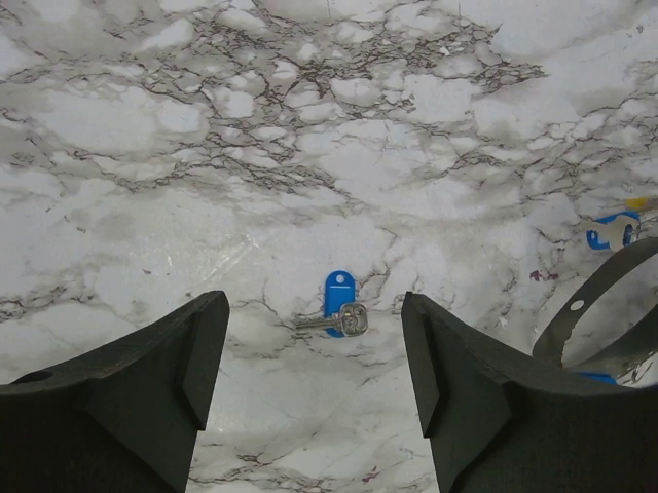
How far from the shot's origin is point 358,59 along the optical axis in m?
0.317

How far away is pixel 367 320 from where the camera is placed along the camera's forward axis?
0.986 ft

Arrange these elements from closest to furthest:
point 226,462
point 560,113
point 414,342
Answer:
point 414,342 → point 226,462 → point 560,113

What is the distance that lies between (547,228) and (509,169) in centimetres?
5.7

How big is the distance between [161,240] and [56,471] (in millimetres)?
242

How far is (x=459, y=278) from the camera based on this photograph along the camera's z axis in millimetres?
312

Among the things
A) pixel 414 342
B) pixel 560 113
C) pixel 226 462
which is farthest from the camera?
pixel 560 113

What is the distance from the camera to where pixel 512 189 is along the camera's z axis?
0.324 m

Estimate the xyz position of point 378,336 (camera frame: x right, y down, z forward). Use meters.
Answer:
(0.035, 0.063, 0.300)

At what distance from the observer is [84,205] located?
282 millimetres

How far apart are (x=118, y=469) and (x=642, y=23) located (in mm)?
485

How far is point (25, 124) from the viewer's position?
0.282 m

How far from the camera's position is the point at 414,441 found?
29.7 centimetres

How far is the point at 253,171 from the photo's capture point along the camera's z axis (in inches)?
11.78

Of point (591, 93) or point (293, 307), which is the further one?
point (591, 93)

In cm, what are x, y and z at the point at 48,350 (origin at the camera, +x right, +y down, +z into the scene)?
(-19.3, 6.8, 27.2)

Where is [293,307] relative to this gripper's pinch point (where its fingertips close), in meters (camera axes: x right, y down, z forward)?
(-0.022, 0.022, 0.145)

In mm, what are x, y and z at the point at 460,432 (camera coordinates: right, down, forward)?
(28, 40, 88)

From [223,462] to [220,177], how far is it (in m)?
0.203

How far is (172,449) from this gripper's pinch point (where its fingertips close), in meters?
0.067

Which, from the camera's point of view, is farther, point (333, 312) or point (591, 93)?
point (591, 93)

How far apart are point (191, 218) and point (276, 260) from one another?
68mm

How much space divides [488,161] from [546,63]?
0.343 feet

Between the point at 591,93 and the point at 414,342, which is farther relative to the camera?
the point at 591,93

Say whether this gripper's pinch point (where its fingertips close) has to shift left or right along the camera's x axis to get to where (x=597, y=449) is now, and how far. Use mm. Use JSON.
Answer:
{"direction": "right", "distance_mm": 39}

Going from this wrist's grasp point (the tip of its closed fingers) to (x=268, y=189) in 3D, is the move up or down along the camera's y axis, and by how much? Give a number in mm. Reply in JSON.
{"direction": "up", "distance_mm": 65}

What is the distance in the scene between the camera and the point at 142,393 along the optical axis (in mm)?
83
